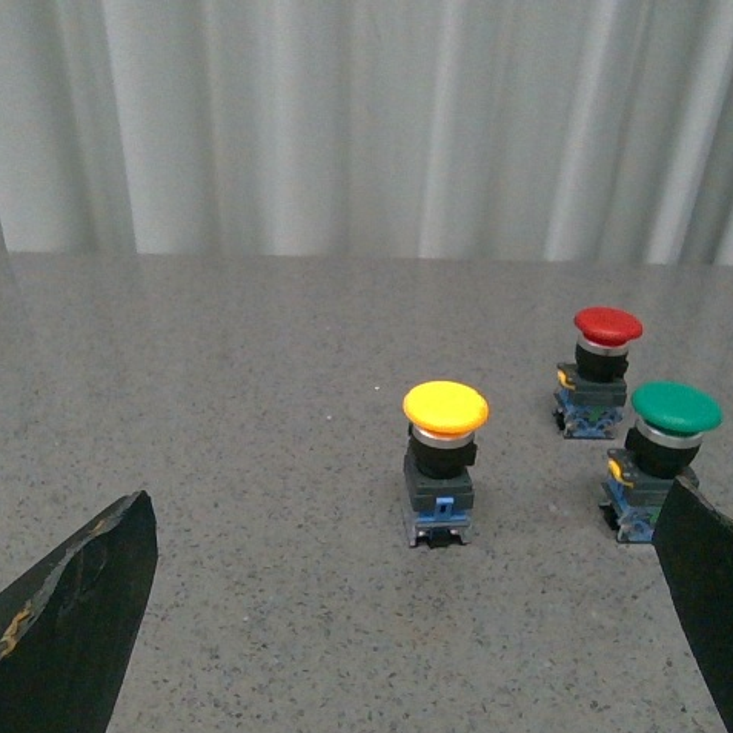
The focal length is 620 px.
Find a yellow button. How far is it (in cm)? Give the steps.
Pixel: (444, 407)
Opposite edges: (404, 408), (487, 408)
Size in pixels = 487 − 404 = 83 px
True size ≈ 3.7 cm
Distance = focal length × true size / size in pixels = 620 × 3.7 / 83 = 27.6 cm
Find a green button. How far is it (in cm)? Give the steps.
Pixel: (676, 407)
Opposite edges: (635, 407), (719, 407)
Size in pixels = 719 − 635 = 84 px
True size ≈ 3.6 cm
Distance = focal length × true size / size in pixels = 620 × 3.6 / 84 = 26.6 cm
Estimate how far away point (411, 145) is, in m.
0.64
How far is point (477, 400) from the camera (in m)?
0.28
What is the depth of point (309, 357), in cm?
47.7
